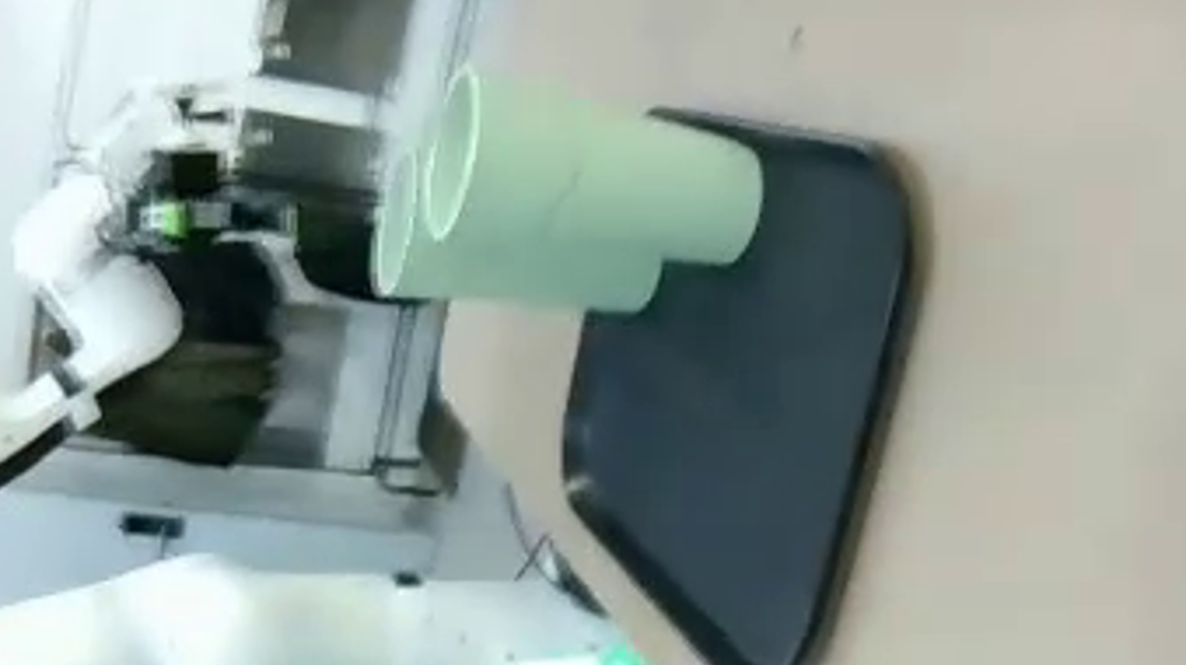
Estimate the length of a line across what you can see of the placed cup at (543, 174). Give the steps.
Physical span: about 17.4 cm
Edge pixels: (427, 147), (754, 225)
Apparent span = sqrt((754 - 427)^2 + (225 - 147)^2) = 336 px
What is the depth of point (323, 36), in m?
4.24
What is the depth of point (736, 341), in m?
0.66
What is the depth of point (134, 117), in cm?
100.6
